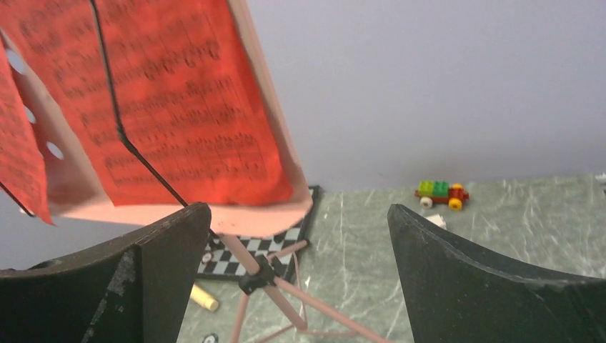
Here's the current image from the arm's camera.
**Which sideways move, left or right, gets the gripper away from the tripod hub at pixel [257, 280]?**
right

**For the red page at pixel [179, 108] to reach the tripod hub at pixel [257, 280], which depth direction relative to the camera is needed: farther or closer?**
farther

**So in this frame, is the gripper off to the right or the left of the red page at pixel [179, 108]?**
right

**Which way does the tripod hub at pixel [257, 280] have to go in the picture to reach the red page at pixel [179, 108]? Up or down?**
up

